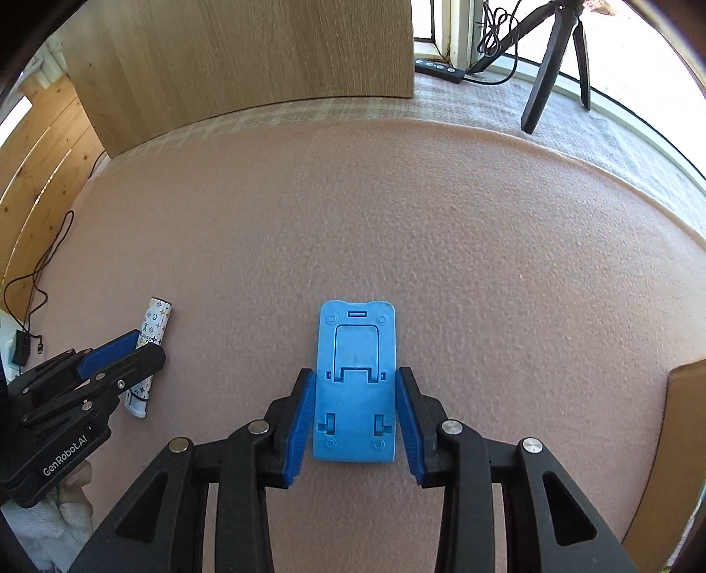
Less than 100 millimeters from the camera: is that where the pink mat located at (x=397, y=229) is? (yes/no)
No

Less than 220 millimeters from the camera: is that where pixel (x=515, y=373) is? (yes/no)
Yes

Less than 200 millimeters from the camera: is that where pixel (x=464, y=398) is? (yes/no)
Yes

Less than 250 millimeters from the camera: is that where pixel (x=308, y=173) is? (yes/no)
Yes

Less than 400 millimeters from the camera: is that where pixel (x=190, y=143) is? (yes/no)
Yes

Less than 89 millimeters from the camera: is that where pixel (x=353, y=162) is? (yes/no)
No

